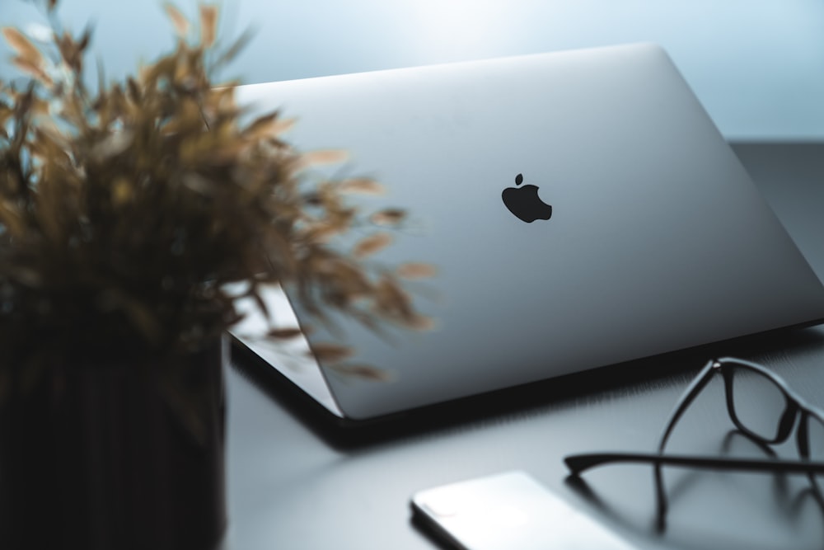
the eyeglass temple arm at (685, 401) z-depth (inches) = 32.1
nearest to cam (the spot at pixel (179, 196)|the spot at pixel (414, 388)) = spot at pixel (179, 196)
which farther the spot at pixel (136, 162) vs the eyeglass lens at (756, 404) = eyeglass lens at (756, 404)
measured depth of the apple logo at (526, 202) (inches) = 36.1
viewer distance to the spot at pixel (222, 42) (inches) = 25.3
